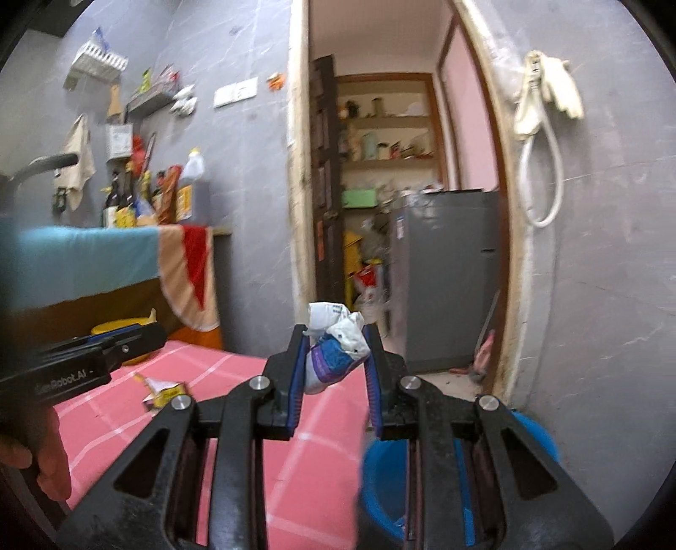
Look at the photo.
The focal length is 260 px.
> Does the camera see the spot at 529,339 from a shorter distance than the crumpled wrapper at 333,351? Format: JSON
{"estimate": false}
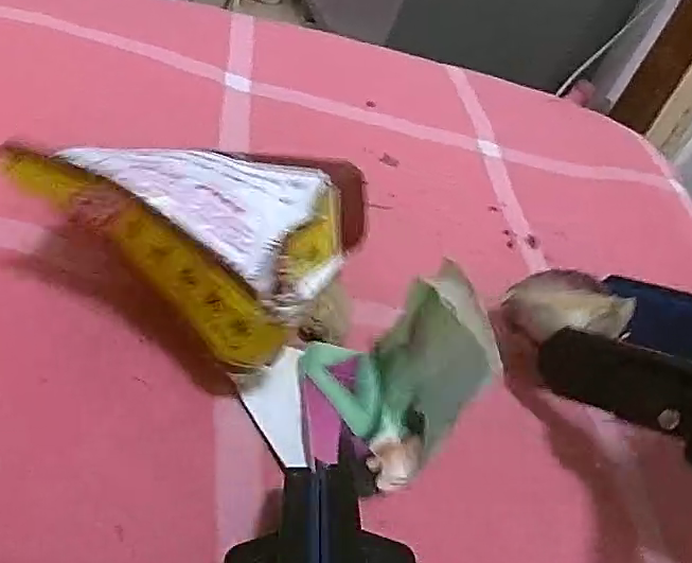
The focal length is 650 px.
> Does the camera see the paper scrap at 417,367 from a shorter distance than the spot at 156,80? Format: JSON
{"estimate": true}
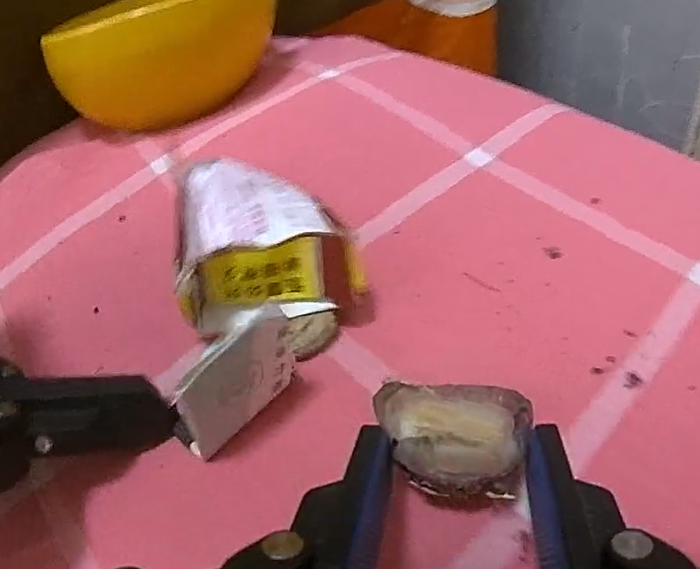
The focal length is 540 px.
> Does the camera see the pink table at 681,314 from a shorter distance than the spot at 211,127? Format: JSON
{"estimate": true}
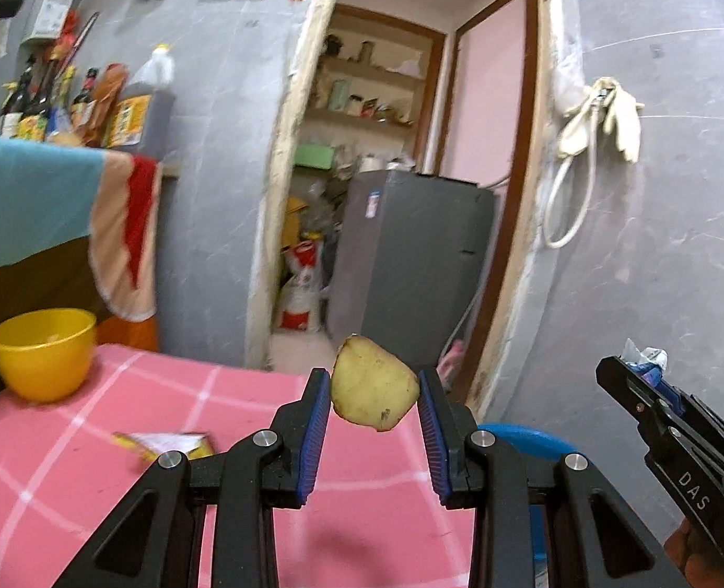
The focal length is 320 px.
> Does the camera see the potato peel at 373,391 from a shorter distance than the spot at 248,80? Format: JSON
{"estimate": true}
